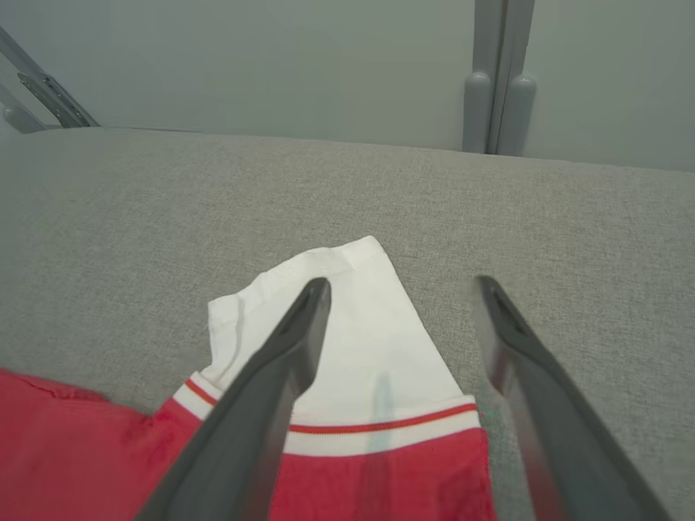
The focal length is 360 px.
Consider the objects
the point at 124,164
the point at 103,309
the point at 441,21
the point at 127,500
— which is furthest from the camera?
the point at 441,21

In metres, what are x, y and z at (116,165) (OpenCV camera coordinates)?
(-0.224, -0.093, 0.367)

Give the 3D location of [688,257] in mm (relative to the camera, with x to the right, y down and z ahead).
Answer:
(206, -2, 191)

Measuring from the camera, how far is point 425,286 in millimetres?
216

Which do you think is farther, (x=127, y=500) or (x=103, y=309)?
(x=103, y=309)

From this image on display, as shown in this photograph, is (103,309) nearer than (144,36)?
Yes

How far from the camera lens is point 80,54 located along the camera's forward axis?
0.778 meters

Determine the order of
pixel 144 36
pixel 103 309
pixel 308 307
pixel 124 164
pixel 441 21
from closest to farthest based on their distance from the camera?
1. pixel 308 307
2. pixel 103 309
3. pixel 124 164
4. pixel 441 21
5. pixel 144 36

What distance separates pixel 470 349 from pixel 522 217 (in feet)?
0.340

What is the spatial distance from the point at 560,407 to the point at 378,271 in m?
0.164

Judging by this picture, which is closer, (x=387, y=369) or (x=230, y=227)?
(x=387, y=369)

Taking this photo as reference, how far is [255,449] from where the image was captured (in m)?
0.066

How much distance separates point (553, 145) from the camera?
565 millimetres

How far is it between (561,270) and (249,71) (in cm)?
65.5

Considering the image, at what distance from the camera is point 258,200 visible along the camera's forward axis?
292 millimetres

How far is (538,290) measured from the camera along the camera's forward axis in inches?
7.85

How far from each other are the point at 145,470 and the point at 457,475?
14.7 cm

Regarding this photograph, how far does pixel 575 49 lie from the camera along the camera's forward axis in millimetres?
432

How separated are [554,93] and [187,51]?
637mm

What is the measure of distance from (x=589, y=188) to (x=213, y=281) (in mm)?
272

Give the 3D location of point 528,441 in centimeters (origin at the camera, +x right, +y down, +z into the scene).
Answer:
(3.5, 3.5, 6.5)

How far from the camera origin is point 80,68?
0.819 metres

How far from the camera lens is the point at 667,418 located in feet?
0.497
